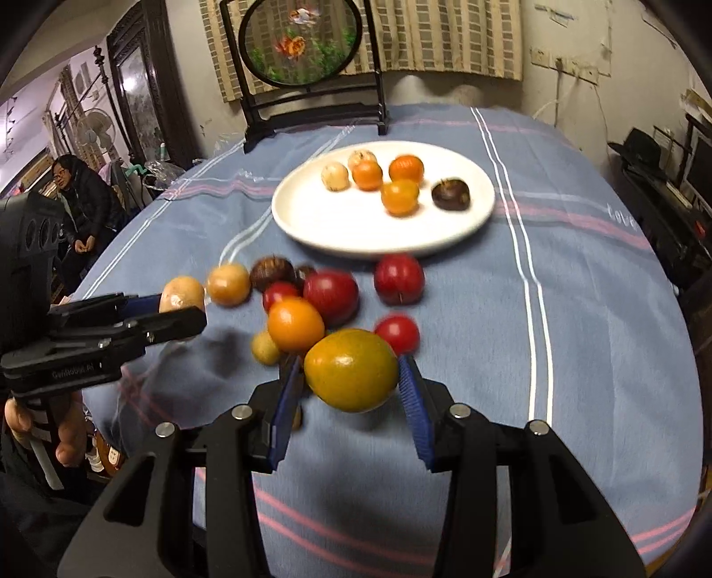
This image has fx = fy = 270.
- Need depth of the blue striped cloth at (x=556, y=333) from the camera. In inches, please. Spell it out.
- seven inches
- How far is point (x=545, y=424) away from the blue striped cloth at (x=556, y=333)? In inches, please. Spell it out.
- six inches
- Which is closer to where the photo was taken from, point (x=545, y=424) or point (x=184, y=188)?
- point (x=545, y=424)
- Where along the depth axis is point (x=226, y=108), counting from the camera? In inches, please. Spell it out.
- forty-seven inches
